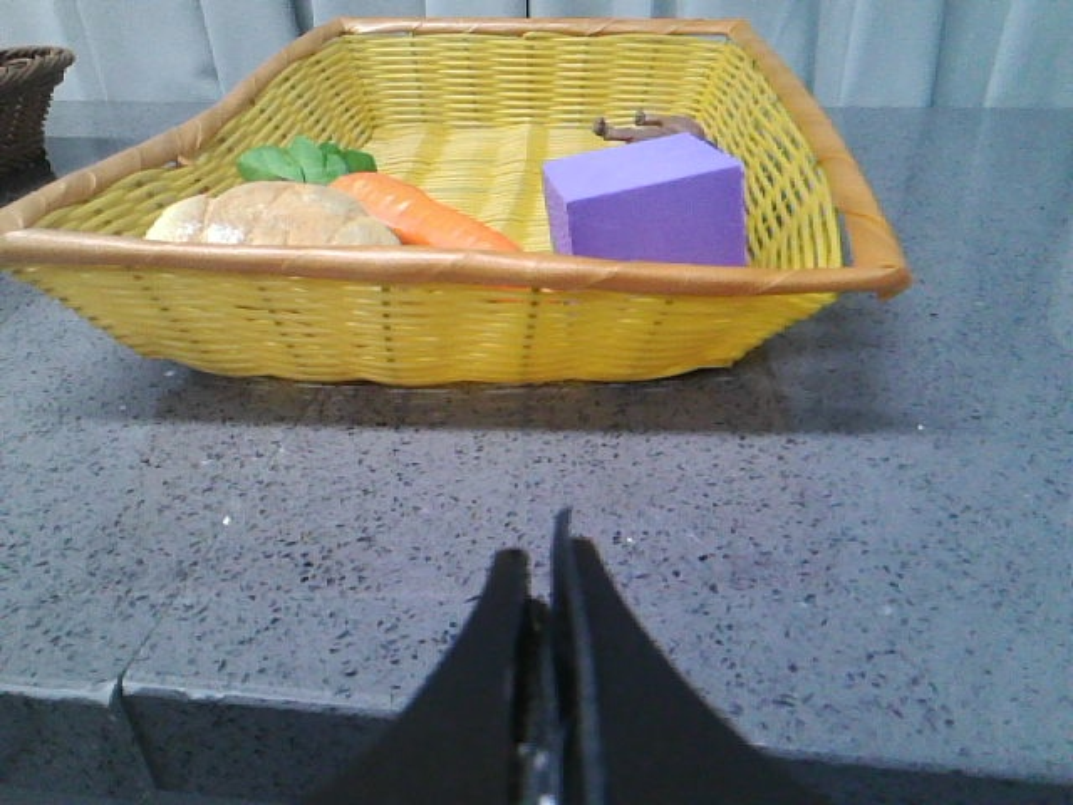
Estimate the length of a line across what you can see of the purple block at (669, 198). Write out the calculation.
Real size: about 7.0 cm
Edges: (545, 198), (743, 198)
Apparent size = 743 - 545 = 198 px
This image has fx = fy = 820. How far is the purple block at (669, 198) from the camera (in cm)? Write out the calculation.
Distance from the camera = focal length * real size / apparent size = 820 * 7.0 / 198 = 29.0 cm
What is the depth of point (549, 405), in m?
0.294
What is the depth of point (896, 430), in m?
0.278
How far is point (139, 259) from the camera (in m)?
0.245
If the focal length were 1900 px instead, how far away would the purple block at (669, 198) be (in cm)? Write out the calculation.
Distance from the camera = focal length * real size / apparent size = 1900 * 7.0 / 198 = 67.2 cm
